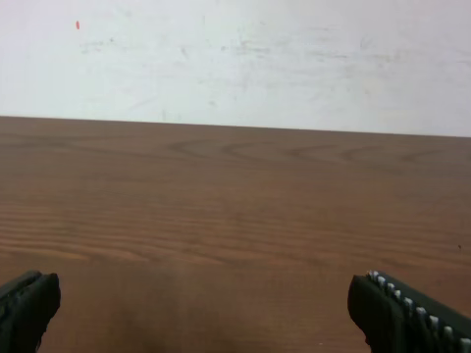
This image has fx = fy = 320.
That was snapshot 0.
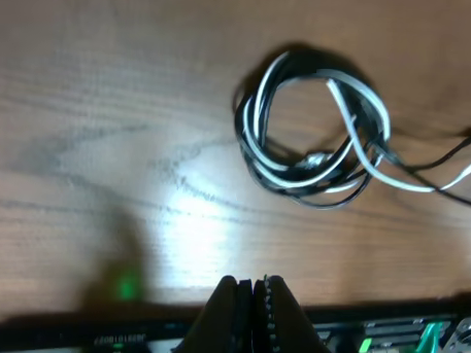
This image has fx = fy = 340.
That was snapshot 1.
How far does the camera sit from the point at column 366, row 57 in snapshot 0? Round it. 22 in
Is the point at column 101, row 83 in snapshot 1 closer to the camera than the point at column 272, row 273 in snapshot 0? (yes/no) yes
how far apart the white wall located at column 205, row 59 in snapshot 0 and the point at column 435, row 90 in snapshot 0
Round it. 17 in
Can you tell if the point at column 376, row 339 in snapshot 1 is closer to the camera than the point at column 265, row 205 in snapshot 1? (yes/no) no
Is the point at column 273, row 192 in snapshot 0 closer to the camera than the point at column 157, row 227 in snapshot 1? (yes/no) no
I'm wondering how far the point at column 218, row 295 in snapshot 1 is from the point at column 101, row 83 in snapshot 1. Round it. 8 in
